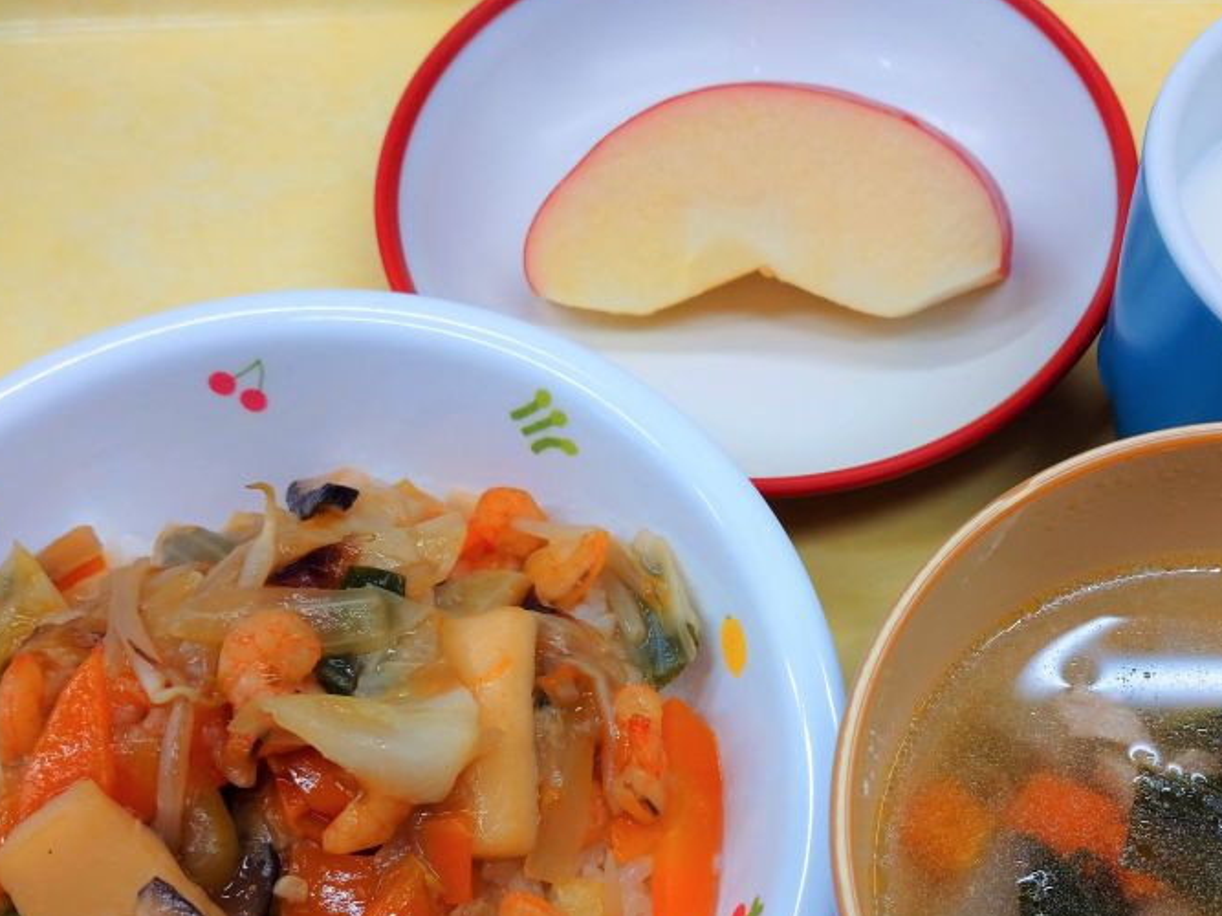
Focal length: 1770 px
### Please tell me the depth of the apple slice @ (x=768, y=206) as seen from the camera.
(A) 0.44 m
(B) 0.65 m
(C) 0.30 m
C

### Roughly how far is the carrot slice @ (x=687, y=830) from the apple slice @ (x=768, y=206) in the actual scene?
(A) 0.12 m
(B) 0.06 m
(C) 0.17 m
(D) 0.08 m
A

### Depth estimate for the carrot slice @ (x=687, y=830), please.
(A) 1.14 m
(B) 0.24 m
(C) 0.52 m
B

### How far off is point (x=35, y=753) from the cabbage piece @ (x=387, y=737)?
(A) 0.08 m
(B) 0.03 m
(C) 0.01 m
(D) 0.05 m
D

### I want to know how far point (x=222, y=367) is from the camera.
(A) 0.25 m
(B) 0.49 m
A

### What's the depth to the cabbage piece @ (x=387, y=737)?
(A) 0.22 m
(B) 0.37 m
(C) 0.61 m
A

